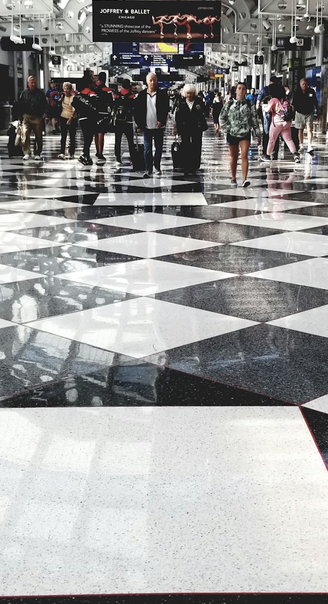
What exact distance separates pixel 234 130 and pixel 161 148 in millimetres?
2956

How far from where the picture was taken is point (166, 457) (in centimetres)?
255

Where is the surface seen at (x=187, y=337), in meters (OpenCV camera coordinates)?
(0.12, 0.17, 3.91)

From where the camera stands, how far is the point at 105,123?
1683cm

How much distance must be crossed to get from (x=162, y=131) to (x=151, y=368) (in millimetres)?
10913

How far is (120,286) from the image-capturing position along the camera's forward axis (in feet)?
16.4

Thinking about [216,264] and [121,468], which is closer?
[121,468]

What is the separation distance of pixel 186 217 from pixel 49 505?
20.3 ft

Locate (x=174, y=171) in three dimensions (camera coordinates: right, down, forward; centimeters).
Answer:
(18, -238, 1442)

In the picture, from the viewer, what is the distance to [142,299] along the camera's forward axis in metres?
4.65

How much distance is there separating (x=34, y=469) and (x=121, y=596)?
710mm

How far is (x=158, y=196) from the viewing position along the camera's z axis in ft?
33.6

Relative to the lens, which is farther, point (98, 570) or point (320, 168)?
point (320, 168)

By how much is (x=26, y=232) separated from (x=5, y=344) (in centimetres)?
363

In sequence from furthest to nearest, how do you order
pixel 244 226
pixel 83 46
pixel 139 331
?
pixel 83 46 → pixel 244 226 → pixel 139 331

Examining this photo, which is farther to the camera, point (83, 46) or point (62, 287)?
point (83, 46)

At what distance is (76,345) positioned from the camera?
3.75 m

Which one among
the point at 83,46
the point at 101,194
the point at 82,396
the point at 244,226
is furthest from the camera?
the point at 83,46

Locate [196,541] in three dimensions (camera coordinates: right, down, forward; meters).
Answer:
(0.08, 0.62, 2.06)

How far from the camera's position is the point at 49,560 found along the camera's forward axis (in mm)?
1968

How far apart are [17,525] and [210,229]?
18.0 feet

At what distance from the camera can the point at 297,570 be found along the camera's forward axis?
1.93 meters

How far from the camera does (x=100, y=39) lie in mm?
28104
